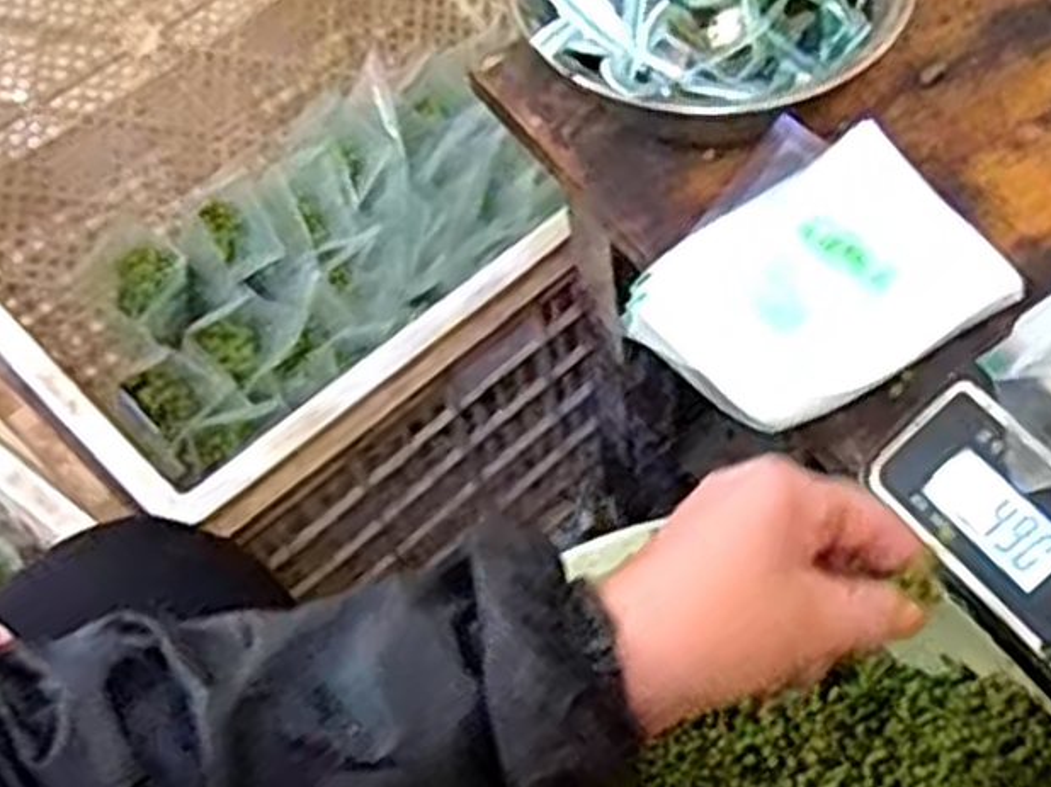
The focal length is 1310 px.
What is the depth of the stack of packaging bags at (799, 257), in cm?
59.0
